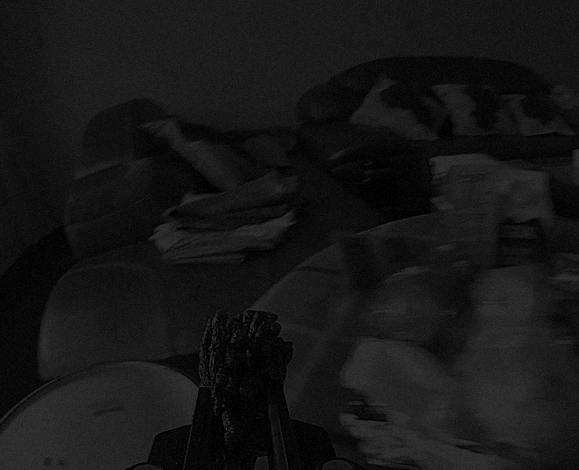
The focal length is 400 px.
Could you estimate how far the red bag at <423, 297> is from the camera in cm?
Approx. 23.0 cm.
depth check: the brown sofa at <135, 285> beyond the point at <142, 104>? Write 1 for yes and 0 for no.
0
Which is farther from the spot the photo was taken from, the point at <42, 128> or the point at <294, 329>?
The point at <42, 128>.
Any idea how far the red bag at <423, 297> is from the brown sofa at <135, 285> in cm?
Approx. 88.0 cm.
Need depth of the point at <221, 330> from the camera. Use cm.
Approx. 11.4 cm.
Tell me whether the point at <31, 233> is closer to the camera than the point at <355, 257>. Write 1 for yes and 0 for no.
0
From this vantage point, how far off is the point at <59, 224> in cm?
Approx. 258.5 cm.
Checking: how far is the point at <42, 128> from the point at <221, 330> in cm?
Approx. 287.6 cm.
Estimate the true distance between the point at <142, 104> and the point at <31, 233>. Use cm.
Approx. 130.9 cm.
